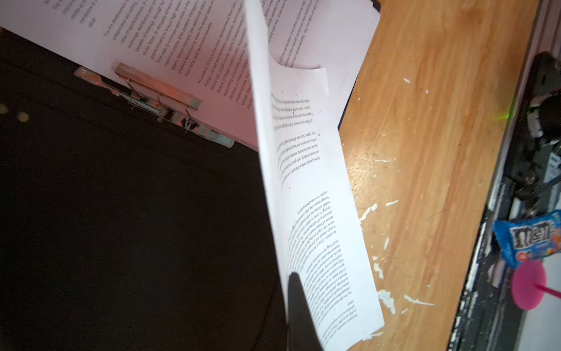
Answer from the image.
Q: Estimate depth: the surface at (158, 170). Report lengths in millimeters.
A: Close to 195 mm.
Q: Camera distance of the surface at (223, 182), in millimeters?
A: Approximately 207 mm.
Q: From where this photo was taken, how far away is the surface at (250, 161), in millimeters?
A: About 212 mm from the camera.
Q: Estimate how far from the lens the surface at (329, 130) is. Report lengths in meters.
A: About 0.228 m.
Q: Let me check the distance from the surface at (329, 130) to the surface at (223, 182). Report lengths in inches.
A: The distance is about 5.1 in.
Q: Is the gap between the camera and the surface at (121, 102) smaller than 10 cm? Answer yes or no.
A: no
